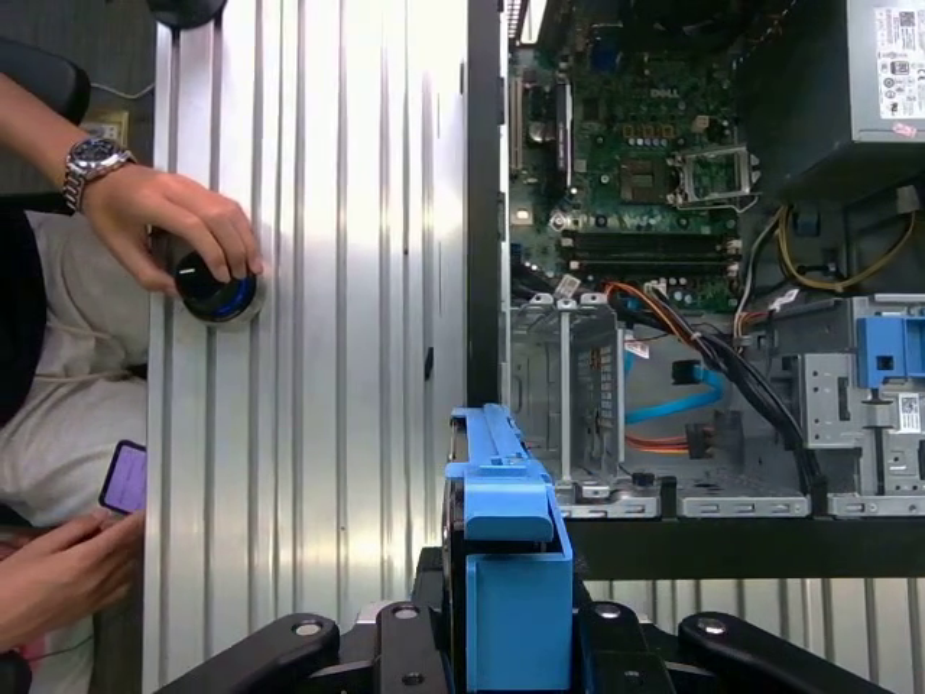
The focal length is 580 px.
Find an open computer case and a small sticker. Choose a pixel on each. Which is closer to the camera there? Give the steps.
Open computer case: pixel (694, 217), depth ≈ 51.5 cm
Small sticker: pixel (909, 412), depth ≈ 36.1 cm
Compare the depths: 36.1 < 51.5
Closer: small sticker
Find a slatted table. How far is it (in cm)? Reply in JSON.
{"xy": [334, 289], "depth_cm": 52.9}
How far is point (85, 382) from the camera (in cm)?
74.0
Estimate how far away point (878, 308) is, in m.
0.37
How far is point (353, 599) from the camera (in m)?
0.51
